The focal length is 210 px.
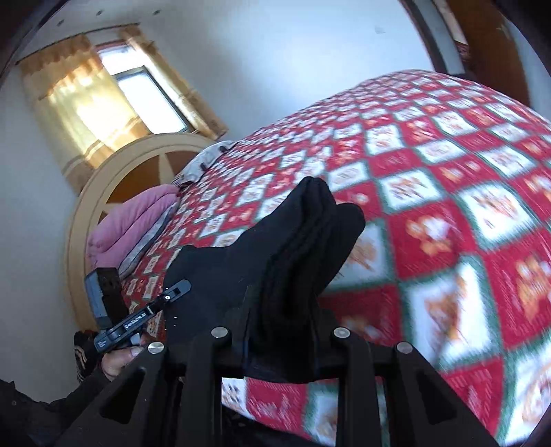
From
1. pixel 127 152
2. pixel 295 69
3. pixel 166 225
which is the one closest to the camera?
pixel 166 225

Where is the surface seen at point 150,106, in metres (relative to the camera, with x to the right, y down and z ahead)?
(-1.204, -1.236, 1.448)

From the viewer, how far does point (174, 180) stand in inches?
51.85

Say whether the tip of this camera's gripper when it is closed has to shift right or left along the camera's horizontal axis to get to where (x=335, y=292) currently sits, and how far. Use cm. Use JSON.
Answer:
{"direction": "right", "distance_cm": 6.2}

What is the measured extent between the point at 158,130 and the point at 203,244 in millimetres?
1665

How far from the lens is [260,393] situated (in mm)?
197

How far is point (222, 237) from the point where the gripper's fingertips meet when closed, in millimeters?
364

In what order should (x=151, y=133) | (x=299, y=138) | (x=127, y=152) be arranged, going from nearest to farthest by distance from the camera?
(x=299, y=138), (x=127, y=152), (x=151, y=133)

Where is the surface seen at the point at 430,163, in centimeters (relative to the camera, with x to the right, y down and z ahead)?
(24.8, -11.9, 26.2)

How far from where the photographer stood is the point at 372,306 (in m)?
0.18

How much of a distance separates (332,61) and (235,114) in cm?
132.3

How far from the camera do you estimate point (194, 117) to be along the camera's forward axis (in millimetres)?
1695

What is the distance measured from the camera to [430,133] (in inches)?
12.91

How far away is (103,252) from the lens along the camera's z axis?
26.45 inches

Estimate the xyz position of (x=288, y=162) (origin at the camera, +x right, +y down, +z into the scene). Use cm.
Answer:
(3.1, -22.8, 62.1)

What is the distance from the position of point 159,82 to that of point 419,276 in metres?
2.38

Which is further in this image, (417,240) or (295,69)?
(295,69)

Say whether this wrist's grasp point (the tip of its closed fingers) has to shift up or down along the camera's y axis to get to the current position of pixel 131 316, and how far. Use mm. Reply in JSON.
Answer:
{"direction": "down", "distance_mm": 61}

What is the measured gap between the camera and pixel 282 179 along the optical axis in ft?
1.80

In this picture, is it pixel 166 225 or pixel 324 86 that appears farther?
pixel 324 86

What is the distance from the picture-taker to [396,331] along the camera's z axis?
0.492 ft

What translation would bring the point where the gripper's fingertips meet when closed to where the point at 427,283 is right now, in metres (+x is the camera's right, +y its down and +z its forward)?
(0.138, 0.007, 0.028)

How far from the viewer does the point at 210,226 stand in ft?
1.82

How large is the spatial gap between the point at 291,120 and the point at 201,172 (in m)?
0.64

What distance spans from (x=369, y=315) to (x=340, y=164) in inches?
13.38

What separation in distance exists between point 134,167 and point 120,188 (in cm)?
19.1

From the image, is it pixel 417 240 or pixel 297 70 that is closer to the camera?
pixel 417 240
